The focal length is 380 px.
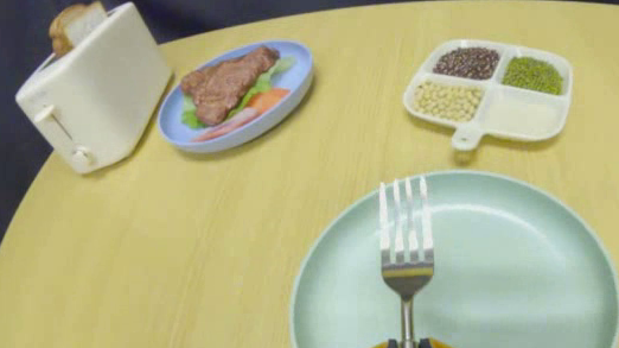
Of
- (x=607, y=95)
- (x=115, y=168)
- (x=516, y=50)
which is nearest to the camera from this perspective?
(x=607, y=95)

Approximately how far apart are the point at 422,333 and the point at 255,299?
122 millimetres

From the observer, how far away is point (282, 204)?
12.74 inches

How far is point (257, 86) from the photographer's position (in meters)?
0.44

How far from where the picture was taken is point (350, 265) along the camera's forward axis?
0.822 ft

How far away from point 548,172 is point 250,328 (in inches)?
10.58

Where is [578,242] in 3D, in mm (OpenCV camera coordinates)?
(168, 52, 197)

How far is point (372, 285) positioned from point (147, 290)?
19.6cm

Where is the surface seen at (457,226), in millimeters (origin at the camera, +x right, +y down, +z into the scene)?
(101, 42, 249)

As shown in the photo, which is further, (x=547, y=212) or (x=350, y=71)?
(x=350, y=71)

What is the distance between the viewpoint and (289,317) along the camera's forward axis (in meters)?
0.21

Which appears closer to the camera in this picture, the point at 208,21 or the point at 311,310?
the point at 311,310

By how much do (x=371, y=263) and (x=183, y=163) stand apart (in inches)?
9.91

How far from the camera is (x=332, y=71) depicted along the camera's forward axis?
45.9cm

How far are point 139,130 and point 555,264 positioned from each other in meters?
0.46

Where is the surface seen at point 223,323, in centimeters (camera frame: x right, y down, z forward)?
(-7.0, 12.1, 25.6)

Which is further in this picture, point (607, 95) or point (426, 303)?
point (607, 95)

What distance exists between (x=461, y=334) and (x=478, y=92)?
0.26 meters

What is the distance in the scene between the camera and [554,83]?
1.058 feet

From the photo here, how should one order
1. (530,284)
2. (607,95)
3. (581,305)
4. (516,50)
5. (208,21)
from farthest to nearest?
1. (208,21)
2. (516,50)
3. (607,95)
4. (530,284)
5. (581,305)

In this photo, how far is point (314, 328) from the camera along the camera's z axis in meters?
0.22

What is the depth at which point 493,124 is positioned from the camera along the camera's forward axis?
1.002ft

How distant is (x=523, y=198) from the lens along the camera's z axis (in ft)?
0.76
